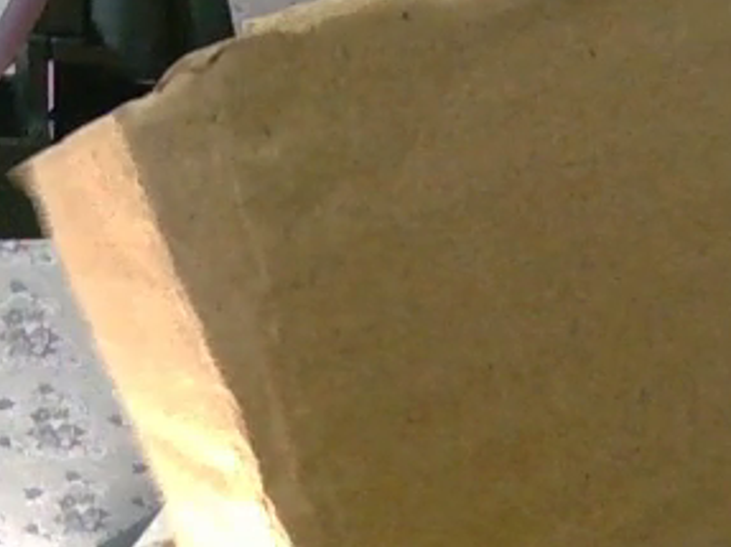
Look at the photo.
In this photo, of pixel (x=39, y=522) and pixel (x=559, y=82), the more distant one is pixel (x=39, y=522).
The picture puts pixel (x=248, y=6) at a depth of 76 cm.
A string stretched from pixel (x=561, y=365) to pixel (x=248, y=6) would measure 71 cm.
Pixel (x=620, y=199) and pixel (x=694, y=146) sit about 1 cm from each other.
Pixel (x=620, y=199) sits 9 cm from the camera.
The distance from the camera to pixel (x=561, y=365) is 9 cm.
